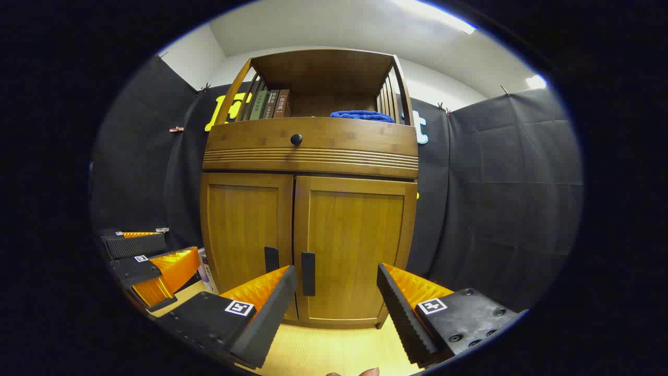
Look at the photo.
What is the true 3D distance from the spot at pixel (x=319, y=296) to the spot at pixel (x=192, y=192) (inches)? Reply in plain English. In the real scene, the spot at pixel (x=319, y=296) and the spot at pixel (x=192, y=192) are separated by 32.9 in, point to point.
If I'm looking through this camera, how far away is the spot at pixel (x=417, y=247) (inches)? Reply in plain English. From the lens, the spot at pixel (x=417, y=247) is about 39.9 in away.
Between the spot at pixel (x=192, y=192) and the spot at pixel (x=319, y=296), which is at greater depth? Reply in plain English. For the spot at pixel (x=192, y=192) versus the spot at pixel (x=319, y=296), the deeper object is the spot at pixel (x=192, y=192).
